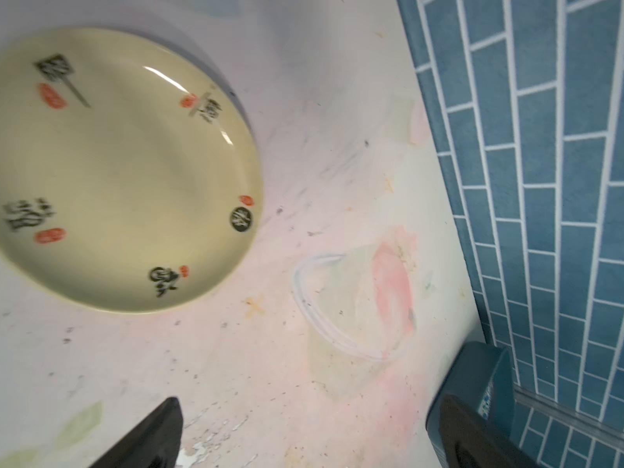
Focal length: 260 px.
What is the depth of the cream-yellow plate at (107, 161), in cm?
15.0
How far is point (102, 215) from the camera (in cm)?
16.3
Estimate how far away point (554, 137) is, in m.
0.316
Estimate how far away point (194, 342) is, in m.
0.210
